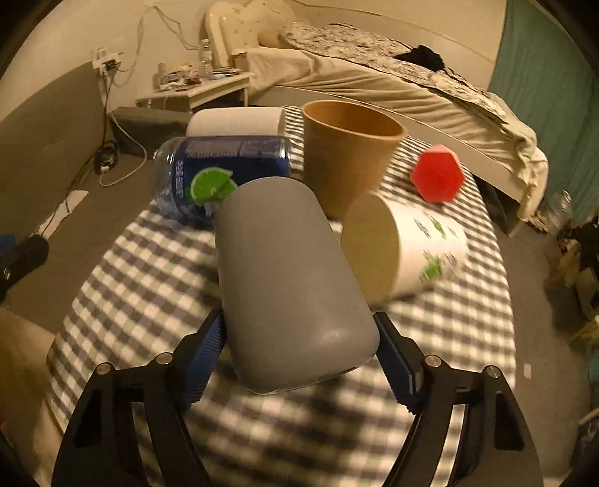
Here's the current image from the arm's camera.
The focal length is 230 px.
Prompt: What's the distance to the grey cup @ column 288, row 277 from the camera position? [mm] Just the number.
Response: 92

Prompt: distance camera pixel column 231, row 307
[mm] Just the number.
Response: 98

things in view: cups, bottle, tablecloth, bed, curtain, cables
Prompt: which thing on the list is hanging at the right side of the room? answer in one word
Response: curtain

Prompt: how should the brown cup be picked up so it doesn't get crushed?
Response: grip its sides gently

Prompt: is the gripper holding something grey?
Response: yes, it is

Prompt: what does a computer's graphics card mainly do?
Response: renders images for the display

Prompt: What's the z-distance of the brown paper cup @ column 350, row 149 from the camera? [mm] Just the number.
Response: 146

